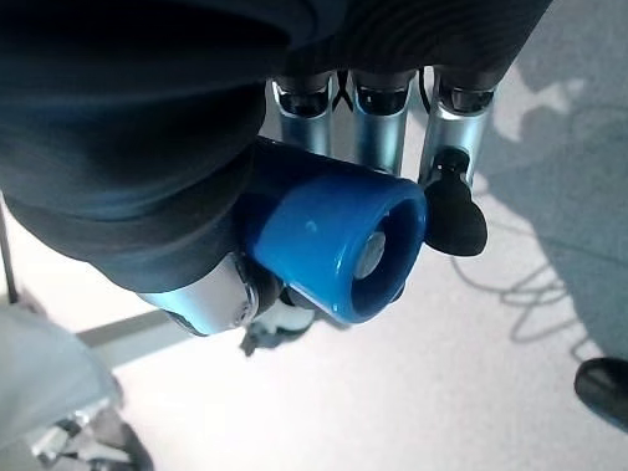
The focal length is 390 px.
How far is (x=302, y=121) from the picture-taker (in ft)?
0.437

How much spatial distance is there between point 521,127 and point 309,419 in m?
0.565

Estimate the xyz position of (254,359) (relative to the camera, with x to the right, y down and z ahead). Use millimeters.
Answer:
(-117, 244, 751)

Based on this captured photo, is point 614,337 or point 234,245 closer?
point 234,245

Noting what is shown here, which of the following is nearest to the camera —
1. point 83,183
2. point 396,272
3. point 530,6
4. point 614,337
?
point 83,183

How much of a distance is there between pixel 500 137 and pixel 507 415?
343mm

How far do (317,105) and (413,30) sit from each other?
61 millimetres

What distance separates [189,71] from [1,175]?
2.8 centimetres

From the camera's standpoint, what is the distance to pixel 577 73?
391mm

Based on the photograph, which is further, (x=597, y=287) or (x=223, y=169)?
(x=597, y=287)

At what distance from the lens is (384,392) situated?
57.6 centimetres

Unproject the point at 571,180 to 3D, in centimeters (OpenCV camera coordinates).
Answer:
(26.6, -5.6, 40.7)

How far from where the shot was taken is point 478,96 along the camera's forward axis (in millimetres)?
122

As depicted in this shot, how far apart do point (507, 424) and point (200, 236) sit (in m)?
0.545

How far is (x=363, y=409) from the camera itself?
604 millimetres

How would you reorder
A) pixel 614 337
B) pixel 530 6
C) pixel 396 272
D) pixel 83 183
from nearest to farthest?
pixel 83 183, pixel 530 6, pixel 396 272, pixel 614 337

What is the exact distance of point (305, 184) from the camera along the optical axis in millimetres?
84

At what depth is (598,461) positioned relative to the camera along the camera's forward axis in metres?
0.431

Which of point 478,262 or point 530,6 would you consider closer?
point 530,6

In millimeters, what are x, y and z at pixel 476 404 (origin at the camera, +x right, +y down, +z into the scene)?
(217, 225, 499)

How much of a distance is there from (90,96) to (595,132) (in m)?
0.465

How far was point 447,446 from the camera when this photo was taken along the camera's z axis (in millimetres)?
529

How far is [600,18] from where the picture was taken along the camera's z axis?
373 millimetres
